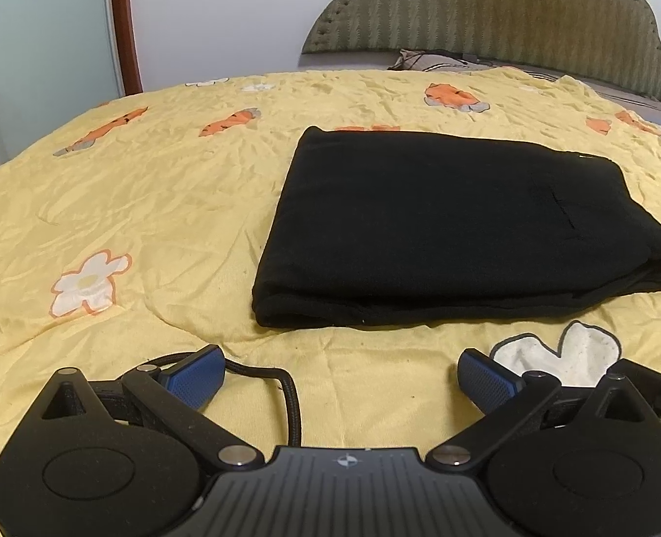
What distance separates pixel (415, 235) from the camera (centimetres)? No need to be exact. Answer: 19 centimetres
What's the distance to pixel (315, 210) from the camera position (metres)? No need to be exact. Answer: 0.22 metres
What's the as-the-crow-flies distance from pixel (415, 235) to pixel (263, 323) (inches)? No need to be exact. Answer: 4 inches
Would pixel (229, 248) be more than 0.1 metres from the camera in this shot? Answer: yes
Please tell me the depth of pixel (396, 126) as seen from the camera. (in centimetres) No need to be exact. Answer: 38 centimetres
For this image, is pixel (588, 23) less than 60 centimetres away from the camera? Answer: no
